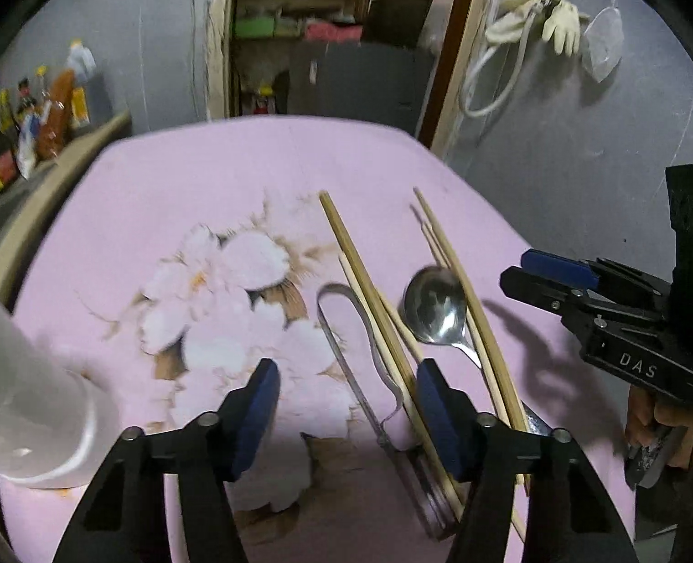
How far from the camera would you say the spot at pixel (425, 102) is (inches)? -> about 40.7 inches
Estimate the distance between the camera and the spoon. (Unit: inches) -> about 5.7 inches
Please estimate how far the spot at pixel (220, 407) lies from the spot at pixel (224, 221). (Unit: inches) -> about 5.8 inches
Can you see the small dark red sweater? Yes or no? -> no
